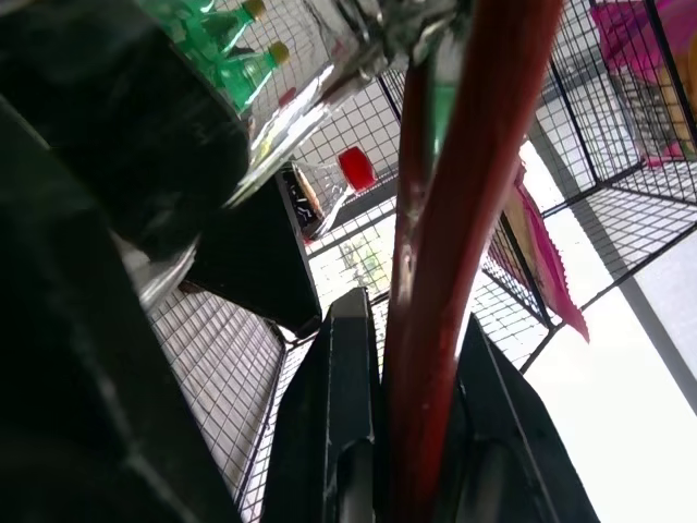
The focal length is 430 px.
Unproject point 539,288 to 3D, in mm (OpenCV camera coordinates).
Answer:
(104, 16, 233)

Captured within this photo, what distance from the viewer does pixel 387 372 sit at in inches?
2.46

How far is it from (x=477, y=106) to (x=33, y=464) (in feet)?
0.192

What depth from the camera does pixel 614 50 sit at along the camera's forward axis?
0.320 m

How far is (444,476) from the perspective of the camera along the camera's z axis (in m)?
0.060

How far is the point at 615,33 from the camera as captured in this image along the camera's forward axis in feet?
1.043

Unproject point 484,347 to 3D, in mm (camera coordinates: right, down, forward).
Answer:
(23, 15, 73)

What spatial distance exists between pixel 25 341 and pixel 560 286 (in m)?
0.228

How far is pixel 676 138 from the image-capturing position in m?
0.290

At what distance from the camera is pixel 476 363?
0.069m

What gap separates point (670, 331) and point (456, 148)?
1041mm

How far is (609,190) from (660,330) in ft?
1.998

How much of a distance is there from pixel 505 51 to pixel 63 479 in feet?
0.205

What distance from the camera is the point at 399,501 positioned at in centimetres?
6.1

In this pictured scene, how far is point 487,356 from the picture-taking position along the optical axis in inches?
2.80

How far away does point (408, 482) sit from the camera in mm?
60

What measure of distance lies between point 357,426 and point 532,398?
28 millimetres

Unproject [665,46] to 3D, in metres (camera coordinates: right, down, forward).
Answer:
(0.189, -0.127, 0.256)
